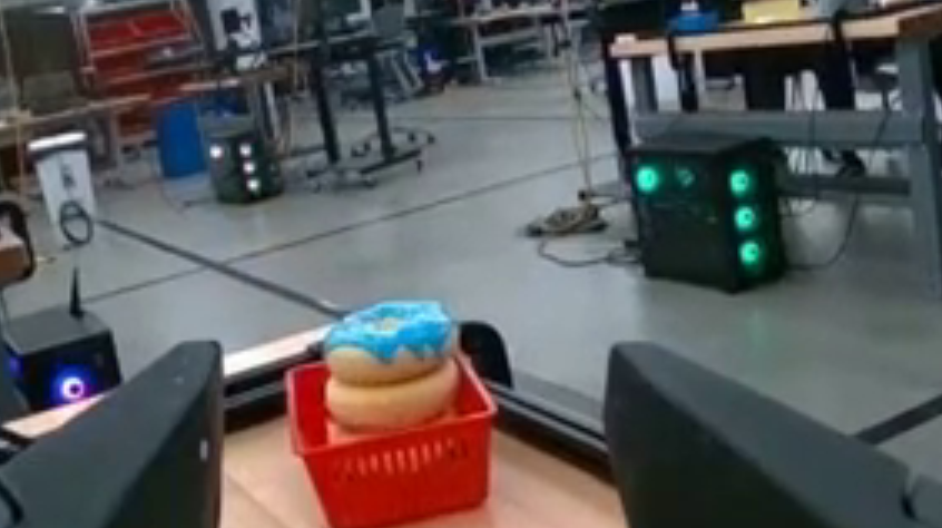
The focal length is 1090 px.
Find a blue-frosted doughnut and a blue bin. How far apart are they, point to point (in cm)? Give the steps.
Blue-frosted doughnut: at (392, 342), depth ≈ 63.0 cm
Blue bin: at (178, 138), depth ≈ 566.3 cm
Gap across the image ≈ 91.2 cm
Depth gap = 566.3 - 63.0 = 503.3 cm
Total distance = sqrt(gap across the image^2 + depth gap^2) = sqrt(91.2^2 + 503.3^2) = 511.5 cm
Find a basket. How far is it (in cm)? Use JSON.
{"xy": [409, 476], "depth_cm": 59.0}
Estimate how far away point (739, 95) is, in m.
3.702
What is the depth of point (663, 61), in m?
3.814
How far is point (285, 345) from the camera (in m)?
0.923
